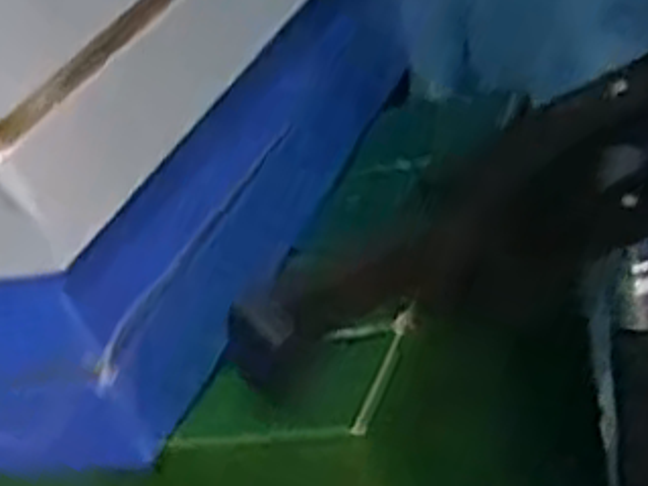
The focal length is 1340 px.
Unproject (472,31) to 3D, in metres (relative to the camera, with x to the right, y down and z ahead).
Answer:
(0.064, -0.091, 0.586)

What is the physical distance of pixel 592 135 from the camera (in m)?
0.451

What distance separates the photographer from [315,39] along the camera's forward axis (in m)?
0.614

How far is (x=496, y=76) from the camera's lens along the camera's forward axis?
60.7 centimetres

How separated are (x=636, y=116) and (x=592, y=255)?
0.198ft

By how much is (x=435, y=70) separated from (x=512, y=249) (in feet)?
0.494

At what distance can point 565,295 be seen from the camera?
497mm

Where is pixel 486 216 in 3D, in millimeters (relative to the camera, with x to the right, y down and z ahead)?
(58, -9, 481)

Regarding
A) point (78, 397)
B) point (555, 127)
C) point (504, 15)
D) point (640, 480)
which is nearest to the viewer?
point (78, 397)

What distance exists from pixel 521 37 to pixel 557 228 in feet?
0.432

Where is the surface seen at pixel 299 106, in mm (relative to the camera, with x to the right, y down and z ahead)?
(-11, -61, 607)

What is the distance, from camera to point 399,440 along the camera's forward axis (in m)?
0.518

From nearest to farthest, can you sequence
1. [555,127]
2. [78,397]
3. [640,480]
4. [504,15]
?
[78,397]
[555,127]
[640,480]
[504,15]

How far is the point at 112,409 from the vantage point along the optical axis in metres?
0.397

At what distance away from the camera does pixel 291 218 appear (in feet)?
2.044

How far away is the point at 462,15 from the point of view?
580 millimetres

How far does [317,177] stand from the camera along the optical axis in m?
0.619

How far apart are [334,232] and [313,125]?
0.415 feet

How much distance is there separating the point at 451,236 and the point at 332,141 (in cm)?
14.9

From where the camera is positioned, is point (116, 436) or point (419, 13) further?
point (419, 13)

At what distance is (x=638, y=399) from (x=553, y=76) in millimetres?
174

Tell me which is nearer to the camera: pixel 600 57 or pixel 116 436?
pixel 116 436

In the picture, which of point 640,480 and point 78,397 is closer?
point 78,397
